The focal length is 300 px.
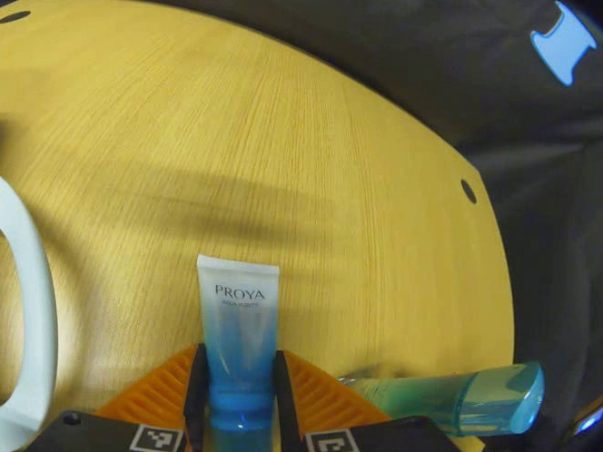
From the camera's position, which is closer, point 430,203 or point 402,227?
point 402,227

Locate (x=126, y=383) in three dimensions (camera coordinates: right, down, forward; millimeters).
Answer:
(-83, 90, 105)

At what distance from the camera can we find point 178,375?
9.6cm

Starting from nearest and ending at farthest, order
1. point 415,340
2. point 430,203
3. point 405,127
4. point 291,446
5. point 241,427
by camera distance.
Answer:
point 291,446 → point 241,427 → point 415,340 → point 430,203 → point 405,127

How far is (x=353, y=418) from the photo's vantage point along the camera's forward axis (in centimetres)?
7.6

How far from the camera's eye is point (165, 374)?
95 millimetres

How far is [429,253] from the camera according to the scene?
307 millimetres

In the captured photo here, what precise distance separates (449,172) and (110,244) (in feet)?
1.70

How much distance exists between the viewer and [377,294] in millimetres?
231

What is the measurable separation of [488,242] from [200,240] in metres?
0.51

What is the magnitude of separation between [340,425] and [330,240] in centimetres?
16.5

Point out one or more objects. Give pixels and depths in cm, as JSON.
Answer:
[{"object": "white-and-blue tube", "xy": [238, 333], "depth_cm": 12.8}, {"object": "bottle", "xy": [457, 402], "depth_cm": 8.7}, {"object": "wooden table", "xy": [229, 134], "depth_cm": 22.0}]

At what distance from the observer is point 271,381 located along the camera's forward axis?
0.12 meters

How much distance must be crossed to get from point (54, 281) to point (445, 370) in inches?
13.78

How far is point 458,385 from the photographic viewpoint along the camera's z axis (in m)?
0.10

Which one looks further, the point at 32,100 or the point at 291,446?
the point at 32,100

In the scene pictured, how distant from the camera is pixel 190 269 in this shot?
15.5 centimetres

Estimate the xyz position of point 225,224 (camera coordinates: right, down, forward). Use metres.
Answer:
(-0.048, -0.001, 0.181)
